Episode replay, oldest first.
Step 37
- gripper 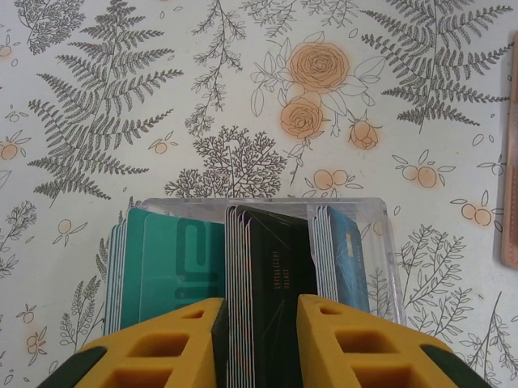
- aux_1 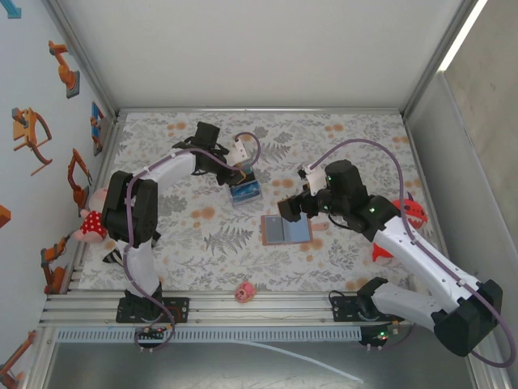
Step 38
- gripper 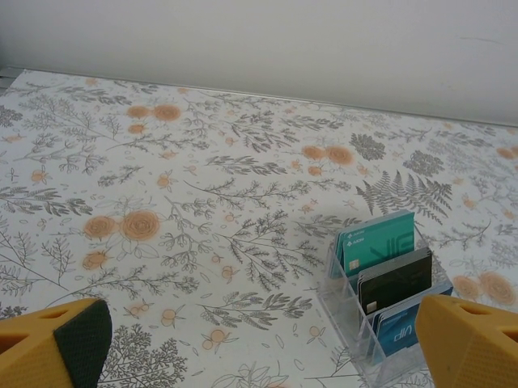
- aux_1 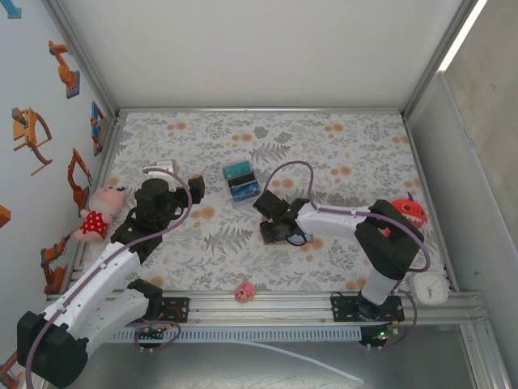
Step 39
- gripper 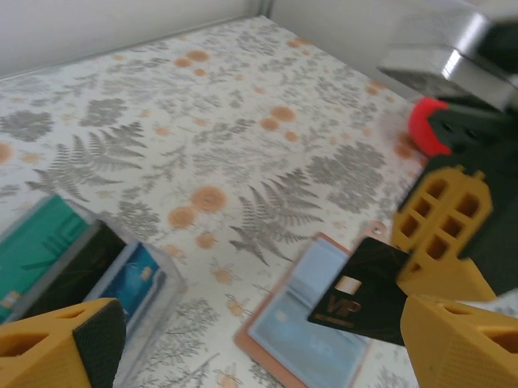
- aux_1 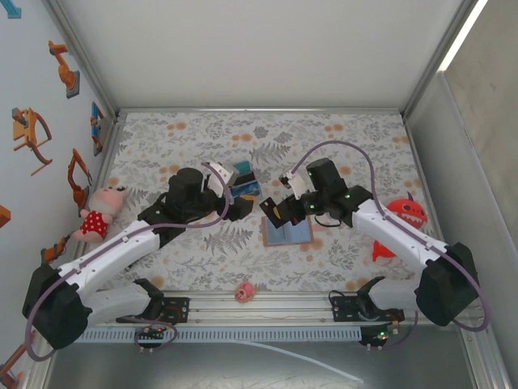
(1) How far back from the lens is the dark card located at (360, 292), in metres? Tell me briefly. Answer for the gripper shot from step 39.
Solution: Depth: 0.159 m.
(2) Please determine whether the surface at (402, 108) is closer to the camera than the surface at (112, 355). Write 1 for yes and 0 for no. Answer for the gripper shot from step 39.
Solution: 0
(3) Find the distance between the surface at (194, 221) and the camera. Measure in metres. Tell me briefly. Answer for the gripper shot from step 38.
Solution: 0.358 m.
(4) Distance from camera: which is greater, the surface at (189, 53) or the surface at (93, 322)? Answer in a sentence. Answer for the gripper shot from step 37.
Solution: The surface at (189, 53) is farther.
